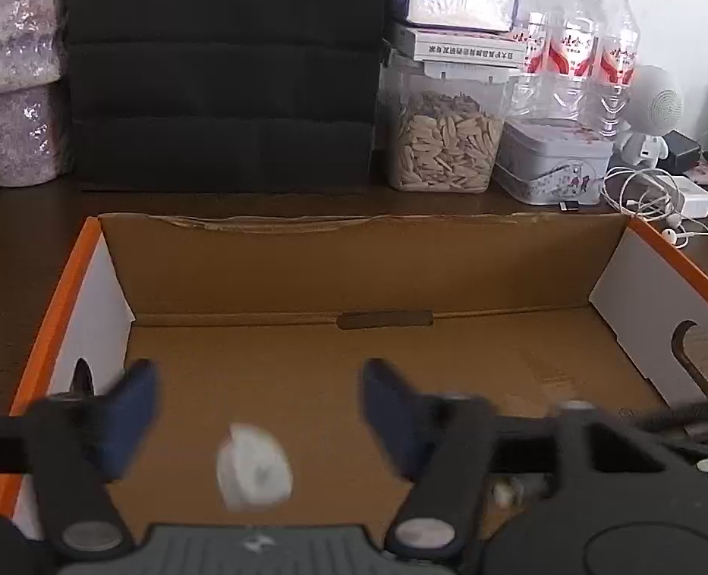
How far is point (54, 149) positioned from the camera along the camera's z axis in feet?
1.44

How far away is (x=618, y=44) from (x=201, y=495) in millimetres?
578

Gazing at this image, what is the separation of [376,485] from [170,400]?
10.6 cm

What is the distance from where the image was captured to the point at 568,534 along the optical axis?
2.44 inches

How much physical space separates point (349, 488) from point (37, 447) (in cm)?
18.0

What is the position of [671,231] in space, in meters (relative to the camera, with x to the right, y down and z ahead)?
(0.297, -0.043, 0.465)

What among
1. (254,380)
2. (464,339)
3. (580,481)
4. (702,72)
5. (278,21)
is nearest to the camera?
(580,481)

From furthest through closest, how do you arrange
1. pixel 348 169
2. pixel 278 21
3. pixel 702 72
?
pixel 702 72
pixel 348 169
pixel 278 21

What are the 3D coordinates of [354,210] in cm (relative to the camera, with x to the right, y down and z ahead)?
(0.1, -6.3, 46.5)

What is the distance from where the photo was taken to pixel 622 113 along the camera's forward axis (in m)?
0.58

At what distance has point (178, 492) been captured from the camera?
221 millimetres

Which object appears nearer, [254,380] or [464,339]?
[254,380]

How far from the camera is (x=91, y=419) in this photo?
0.09m

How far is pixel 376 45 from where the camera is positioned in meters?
0.42

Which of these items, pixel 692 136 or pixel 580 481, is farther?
pixel 692 136

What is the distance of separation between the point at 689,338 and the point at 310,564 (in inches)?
11.82

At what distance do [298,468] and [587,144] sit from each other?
1.338ft

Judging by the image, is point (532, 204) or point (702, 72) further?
point (702, 72)

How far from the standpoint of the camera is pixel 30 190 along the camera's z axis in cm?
43.0

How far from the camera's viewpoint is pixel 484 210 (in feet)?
1.60

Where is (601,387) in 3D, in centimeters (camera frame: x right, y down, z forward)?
(14.4, 5.9, 30.4)

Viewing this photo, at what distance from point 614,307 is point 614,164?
0.33 metres

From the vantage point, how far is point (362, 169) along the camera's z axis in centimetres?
47.6
